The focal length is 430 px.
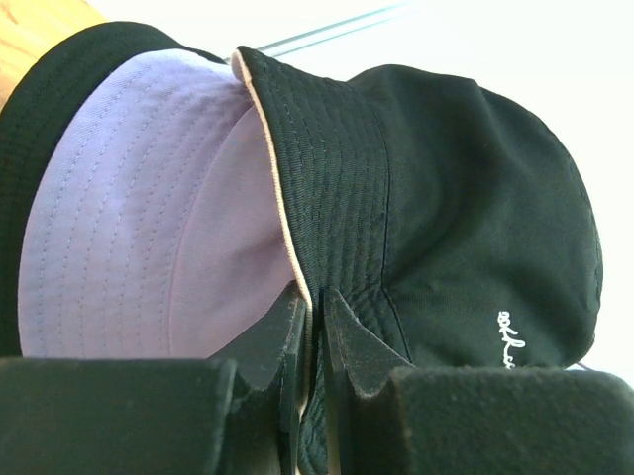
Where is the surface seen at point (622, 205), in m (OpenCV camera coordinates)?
(0.600, -0.063, 0.834)

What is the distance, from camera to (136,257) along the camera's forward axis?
0.151 m

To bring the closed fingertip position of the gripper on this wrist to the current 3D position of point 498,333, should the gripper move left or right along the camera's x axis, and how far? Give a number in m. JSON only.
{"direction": "right", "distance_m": 0.075}

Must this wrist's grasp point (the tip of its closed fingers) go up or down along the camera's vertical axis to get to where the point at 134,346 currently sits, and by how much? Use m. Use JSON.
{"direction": "down", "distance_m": 0.019}

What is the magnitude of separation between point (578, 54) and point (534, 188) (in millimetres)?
809

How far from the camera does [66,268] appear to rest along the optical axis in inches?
5.92

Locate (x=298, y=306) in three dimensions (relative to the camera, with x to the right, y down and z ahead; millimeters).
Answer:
(-5, 19, 119)

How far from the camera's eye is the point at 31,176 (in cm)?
15.1

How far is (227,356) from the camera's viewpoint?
84mm

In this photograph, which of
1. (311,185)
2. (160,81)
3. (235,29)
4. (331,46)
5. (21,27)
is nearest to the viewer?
(311,185)

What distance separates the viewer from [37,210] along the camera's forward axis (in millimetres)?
149

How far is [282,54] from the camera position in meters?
0.810

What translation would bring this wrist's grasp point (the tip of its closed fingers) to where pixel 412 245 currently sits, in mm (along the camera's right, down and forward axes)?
(37, -17, 13)

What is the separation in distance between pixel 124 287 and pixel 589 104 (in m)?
0.929

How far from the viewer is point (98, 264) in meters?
0.151

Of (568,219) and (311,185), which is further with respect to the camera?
(568,219)

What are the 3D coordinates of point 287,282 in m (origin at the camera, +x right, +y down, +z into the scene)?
(-0.010, 0.016, 0.148)

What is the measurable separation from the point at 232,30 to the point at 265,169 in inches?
25.59

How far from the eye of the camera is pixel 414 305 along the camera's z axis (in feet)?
0.517

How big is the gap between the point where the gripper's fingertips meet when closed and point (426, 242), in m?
0.050

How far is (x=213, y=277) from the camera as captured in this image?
5.85 inches

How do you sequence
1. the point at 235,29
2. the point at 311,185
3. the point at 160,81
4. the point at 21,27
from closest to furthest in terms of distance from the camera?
the point at 311,185, the point at 160,81, the point at 21,27, the point at 235,29

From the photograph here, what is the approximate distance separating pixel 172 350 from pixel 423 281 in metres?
0.094

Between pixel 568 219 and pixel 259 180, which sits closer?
pixel 259 180

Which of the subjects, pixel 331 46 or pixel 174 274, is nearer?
pixel 174 274

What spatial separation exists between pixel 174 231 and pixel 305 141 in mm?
55

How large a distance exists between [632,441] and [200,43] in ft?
2.587
